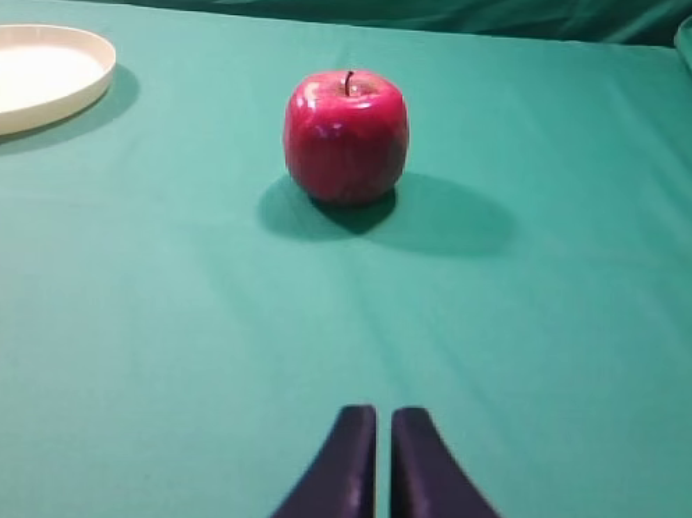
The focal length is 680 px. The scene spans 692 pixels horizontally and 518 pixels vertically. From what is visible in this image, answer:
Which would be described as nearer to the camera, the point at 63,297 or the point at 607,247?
the point at 63,297

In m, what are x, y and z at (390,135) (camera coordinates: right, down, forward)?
(0.025, -0.069, 0.385)

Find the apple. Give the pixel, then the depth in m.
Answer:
(347, 135), 0.377 m

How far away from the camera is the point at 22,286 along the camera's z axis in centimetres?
36.1

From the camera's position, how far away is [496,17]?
2.324ft

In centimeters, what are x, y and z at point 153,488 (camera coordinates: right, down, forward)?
(-7.2, 8.7, 26.7)

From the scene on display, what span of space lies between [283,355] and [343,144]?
125mm

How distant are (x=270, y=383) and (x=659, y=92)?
17.03 inches

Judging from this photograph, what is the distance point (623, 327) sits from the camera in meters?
0.337

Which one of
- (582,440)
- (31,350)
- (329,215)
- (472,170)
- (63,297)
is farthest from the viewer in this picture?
(472,170)

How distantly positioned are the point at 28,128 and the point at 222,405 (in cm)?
29.9

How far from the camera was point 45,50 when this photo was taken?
0.608 metres

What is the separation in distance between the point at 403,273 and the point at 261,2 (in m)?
0.475

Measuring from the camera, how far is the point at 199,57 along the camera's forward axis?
61.1 centimetres

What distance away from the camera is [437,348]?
32.5 centimetres

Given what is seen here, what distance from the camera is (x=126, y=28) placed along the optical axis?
66.9cm

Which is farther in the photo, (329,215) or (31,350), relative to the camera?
(329,215)

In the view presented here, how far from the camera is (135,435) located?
286 millimetres
